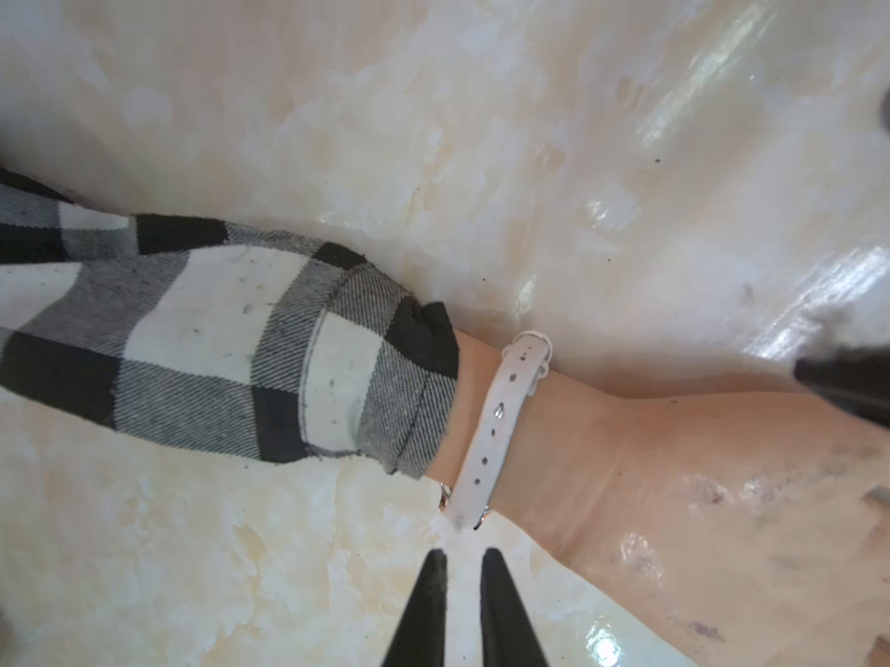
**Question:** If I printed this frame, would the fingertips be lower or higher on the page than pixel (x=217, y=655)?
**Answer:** Higher

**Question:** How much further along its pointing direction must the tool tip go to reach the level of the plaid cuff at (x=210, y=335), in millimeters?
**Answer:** 44 mm

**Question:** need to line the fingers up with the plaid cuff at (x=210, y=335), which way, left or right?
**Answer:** Left

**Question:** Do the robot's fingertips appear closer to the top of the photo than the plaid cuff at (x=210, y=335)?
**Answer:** No

